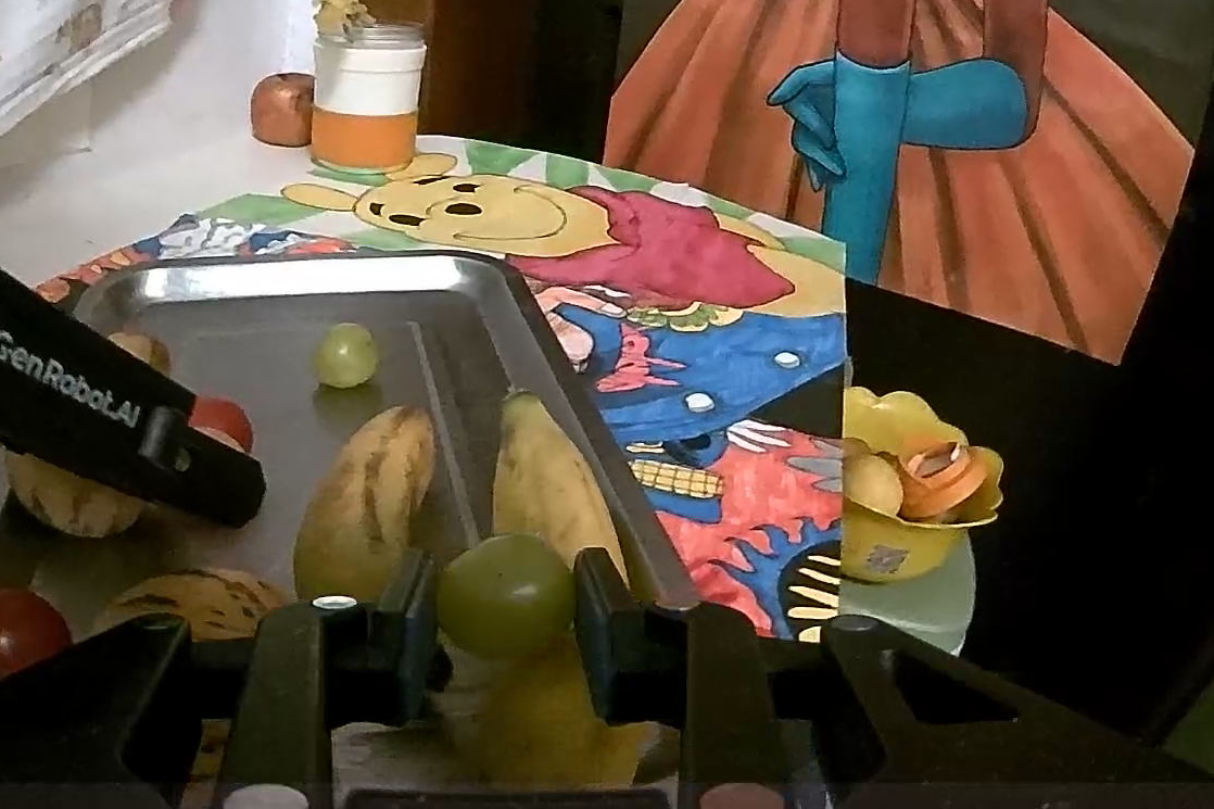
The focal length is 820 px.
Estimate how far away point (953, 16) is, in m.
0.61
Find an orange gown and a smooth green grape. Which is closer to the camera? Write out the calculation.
Orange gown: pixel (968, 216), depth ≈ 68.6 cm
Smooth green grape: pixel (505, 593), depth ≈ 12.8 cm
Comparison: 12.8 < 68.6
Answer: smooth green grape
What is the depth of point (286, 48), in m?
0.66
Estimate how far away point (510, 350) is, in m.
0.34
